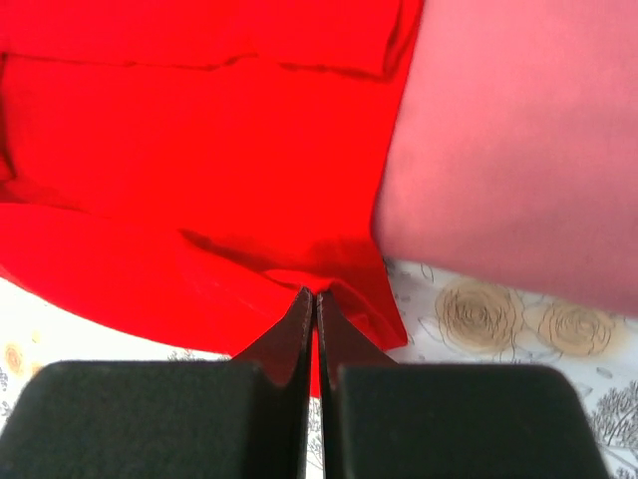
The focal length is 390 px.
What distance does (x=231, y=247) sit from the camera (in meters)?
0.23

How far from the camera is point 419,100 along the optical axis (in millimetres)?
163

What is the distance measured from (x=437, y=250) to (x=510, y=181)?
39 mm

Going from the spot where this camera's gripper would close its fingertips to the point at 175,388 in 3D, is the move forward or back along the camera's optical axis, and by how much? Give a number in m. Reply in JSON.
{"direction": "back", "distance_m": 0.117}

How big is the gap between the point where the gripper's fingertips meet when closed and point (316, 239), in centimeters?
4.9

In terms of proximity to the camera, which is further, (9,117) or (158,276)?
(9,117)

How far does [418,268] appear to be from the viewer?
200 mm

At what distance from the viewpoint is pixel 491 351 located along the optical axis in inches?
7.37

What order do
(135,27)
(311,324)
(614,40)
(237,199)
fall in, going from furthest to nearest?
(135,27) → (237,199) → (614,40) → (311,324)

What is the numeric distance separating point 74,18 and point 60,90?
57mm

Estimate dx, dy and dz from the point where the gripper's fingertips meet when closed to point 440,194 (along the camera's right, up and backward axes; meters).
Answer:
(0.050, 0.039, -0.009)

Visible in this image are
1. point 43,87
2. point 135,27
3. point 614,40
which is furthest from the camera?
point 43,87

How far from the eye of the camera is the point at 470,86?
0.504 ft

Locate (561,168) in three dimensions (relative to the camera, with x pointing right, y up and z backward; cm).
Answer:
(8.7, 2.7, -13.9)

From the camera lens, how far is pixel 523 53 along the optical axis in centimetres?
14.6

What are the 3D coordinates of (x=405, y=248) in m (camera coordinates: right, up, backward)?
(0.037, -0.002, -0.169)

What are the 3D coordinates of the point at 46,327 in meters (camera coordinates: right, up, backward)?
(-0.253, -0.078, -0.359)

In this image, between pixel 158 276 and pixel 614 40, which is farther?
pixel 158 276

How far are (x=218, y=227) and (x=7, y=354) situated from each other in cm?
33.2

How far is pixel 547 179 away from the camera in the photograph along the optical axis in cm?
14.1

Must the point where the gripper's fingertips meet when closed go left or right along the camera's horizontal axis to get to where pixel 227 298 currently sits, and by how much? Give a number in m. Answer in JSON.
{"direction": "left", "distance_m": 0.051}

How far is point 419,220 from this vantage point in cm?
16.3

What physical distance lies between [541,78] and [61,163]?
337 mm

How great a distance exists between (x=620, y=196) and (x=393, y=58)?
99 millimetres

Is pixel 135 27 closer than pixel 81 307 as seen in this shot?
Yes

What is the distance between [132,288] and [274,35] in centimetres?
19.1

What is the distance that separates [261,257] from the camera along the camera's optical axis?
0.22 m
